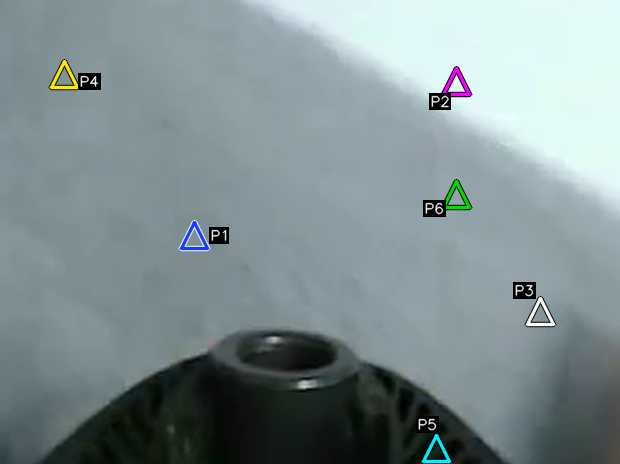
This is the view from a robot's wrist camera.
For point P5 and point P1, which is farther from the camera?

point P1

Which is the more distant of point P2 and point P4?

point P2

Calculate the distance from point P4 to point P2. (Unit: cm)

20 cm

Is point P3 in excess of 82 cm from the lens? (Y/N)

N

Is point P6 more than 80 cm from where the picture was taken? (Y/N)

N

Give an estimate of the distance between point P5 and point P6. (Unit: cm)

32 cm

